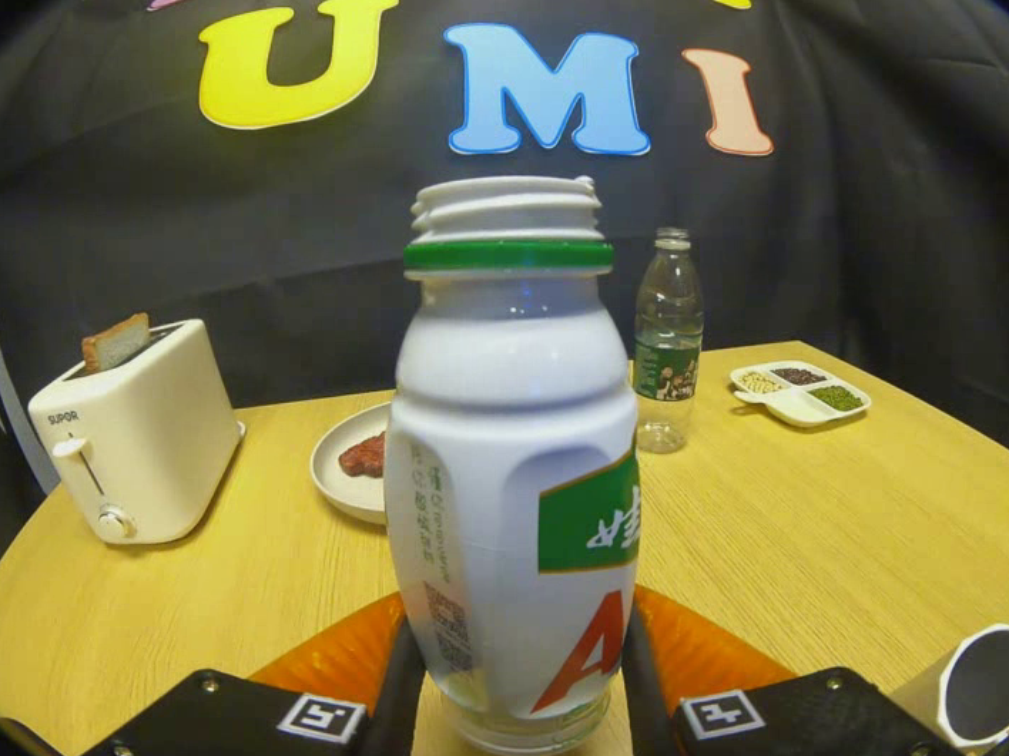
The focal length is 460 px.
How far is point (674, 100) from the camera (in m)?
0.635
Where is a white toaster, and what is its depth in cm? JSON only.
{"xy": [140, 432], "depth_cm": 25.3}
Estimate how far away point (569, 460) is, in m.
0.076
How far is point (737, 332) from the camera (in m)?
0.867
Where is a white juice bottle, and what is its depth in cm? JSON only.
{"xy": [513, 503], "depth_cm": 7.6}
